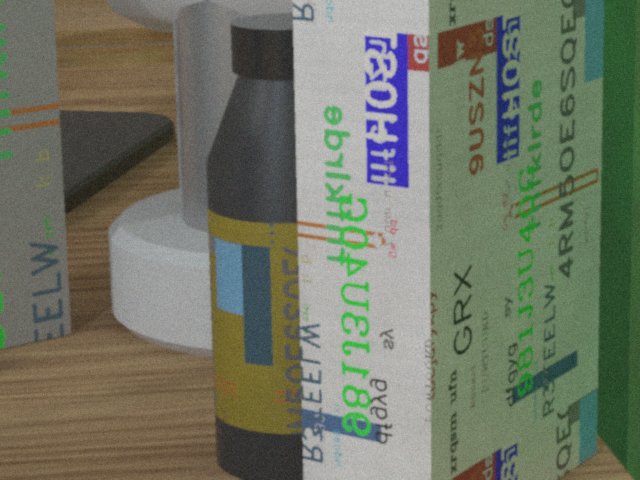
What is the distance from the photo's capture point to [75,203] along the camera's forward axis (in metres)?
0.864

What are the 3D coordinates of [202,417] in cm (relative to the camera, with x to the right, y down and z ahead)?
(-3.5, 5.3, 60.9)

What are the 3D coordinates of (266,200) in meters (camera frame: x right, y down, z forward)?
(-0.014, -0.010, 0.534)

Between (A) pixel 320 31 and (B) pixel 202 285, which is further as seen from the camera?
(B) pixel 202 285

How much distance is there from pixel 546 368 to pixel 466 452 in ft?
0.143

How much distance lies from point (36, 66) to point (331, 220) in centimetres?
20.2

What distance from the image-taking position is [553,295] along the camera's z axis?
1.760ft

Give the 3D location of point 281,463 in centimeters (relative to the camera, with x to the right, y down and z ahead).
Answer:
(-1.0, 6.1, 55.3)

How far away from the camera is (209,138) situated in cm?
67.3

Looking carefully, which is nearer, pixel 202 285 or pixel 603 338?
pixel 202 285

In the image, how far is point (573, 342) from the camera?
550mm

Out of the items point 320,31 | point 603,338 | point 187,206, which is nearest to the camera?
point 320,31

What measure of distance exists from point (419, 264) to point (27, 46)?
0.225 meters

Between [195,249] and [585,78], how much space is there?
6.85 inches

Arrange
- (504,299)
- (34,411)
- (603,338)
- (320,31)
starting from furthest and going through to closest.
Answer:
1. (603,338)
2. (34,411)
3. (504,299)
4. (320,31)

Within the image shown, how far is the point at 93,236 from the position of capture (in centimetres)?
82.2

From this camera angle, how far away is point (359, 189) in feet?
1.595

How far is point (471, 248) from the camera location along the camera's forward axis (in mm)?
496

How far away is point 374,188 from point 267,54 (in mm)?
66

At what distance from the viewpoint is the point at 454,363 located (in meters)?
0.496

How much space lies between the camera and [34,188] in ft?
2.203

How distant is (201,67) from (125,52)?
0.762m

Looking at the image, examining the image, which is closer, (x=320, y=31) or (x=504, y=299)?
(x=320, y=31)
